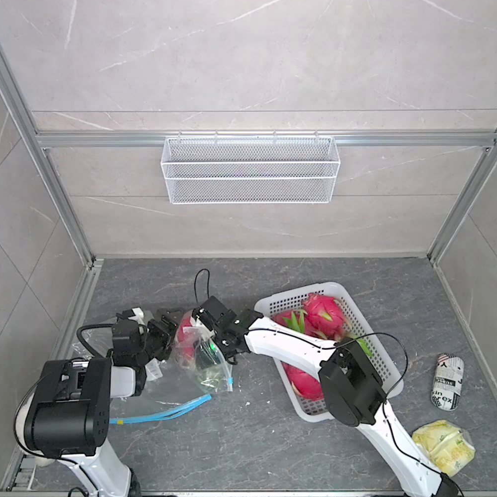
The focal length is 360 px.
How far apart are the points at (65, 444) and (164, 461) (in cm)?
39.7
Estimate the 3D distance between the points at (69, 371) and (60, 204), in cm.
69.1
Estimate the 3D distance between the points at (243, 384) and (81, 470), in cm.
46.8
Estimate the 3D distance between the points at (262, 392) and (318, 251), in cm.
56.5
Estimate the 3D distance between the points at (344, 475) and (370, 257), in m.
0.704
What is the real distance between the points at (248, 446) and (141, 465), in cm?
24.5
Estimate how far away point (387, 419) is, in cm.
61.9
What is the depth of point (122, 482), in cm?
63.6
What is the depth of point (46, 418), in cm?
48.2
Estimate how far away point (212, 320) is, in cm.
79.5
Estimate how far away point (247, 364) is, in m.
0.977
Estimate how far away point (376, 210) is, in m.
1.131
